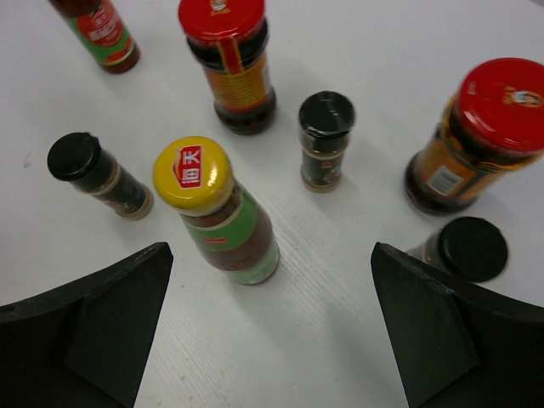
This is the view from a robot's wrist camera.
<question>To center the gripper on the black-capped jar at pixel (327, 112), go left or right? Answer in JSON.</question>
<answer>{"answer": "right"}</answer>
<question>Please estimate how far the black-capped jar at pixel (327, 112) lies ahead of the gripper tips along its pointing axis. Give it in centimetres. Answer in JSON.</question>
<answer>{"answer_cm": 12.2}</answer>
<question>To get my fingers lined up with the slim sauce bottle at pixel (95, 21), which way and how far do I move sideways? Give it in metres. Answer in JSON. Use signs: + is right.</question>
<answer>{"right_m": -0.179}</answer>
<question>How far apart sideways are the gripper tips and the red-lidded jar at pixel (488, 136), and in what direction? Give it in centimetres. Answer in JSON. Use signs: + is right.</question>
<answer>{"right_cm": 12.7}</answer>
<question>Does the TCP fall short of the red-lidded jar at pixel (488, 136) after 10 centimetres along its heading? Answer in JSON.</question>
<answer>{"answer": false}</answer>
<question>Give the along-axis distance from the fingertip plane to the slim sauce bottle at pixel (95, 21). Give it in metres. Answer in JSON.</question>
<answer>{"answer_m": 0.277}</answer>
